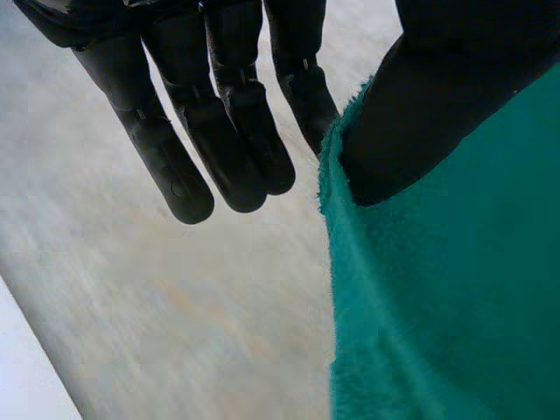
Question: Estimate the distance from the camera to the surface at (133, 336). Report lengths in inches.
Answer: 22.2

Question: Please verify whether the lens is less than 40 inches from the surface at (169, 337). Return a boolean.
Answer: true

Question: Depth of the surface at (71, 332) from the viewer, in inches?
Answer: 22.9

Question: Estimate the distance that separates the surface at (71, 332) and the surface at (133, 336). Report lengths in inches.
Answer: 4.6

